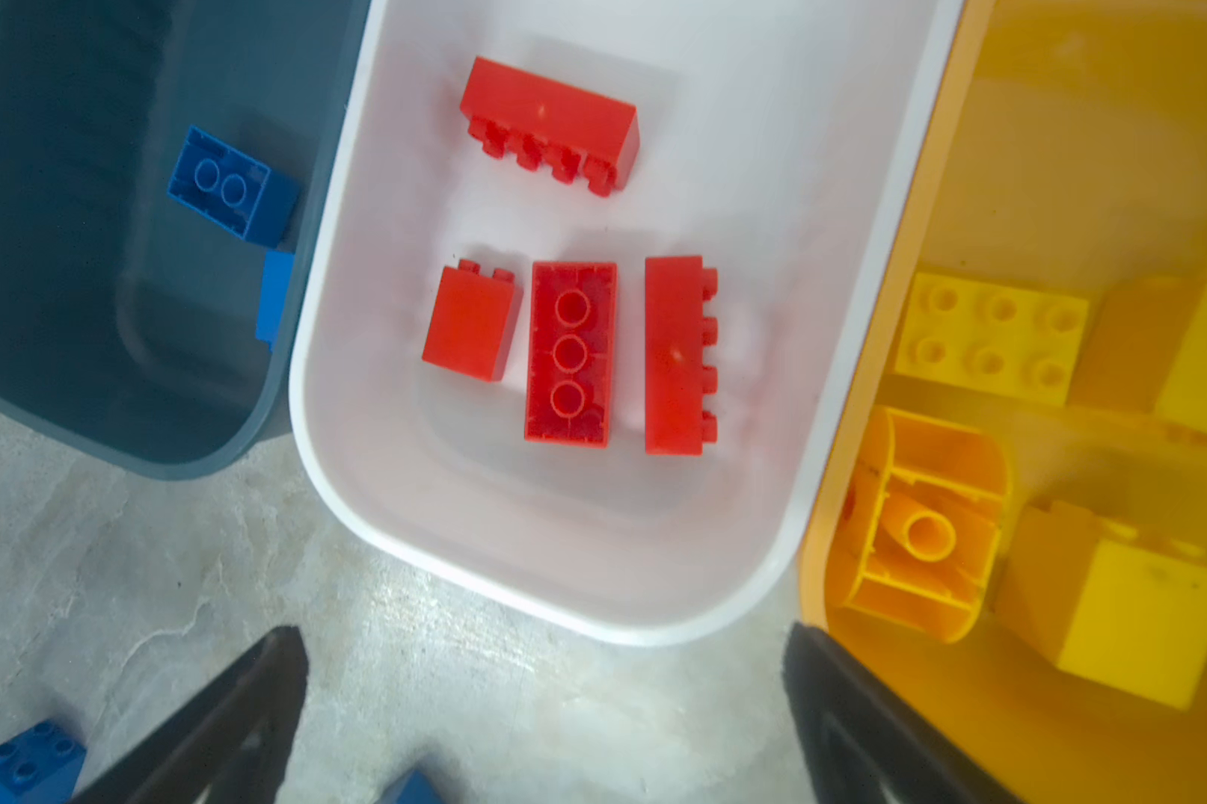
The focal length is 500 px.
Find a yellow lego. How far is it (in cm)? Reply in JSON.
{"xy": [1109, 594], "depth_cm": 14.3}
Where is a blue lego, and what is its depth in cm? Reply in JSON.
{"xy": [226, 186], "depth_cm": 22.4}
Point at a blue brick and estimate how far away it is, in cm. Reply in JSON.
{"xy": [411, 787], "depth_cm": 21.8}
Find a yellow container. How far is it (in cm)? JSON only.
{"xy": [1124, 164], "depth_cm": 16.8}
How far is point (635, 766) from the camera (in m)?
0.209
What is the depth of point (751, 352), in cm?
19.4
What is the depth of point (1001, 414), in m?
0.177
